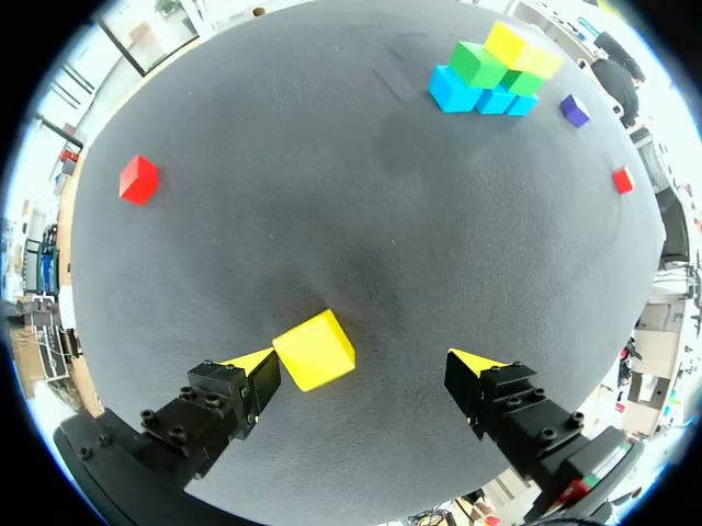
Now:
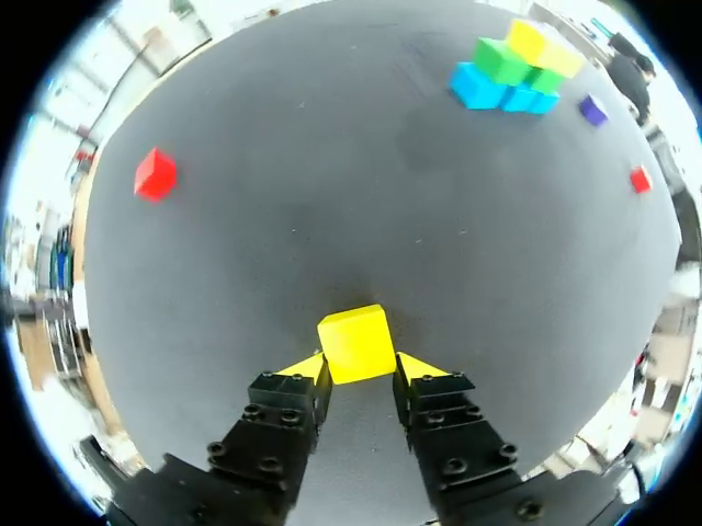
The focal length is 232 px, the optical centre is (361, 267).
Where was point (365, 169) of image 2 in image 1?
[340, 173]
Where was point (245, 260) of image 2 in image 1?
[223, 263]
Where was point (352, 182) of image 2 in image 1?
[327, 186]
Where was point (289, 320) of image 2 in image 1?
[266, 322]
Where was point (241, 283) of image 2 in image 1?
[221, 286]
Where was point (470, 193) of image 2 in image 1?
[444, 195]
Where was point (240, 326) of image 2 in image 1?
[220, 328]
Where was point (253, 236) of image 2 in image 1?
[232, 239]
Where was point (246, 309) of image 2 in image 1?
[225, 312]
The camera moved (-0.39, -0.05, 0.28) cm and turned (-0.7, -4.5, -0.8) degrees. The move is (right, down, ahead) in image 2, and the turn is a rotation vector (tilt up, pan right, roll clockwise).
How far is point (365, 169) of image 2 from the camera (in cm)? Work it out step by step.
In image 1: (340, 173)
Lens distortion: too large to triangulate
Depth by eye ≈ 13.3 cm
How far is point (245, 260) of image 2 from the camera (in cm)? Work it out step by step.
In image 1: (223, 263)
Lens distortion: too large to triangulate
Depth by eye ≈ 13.0 cm
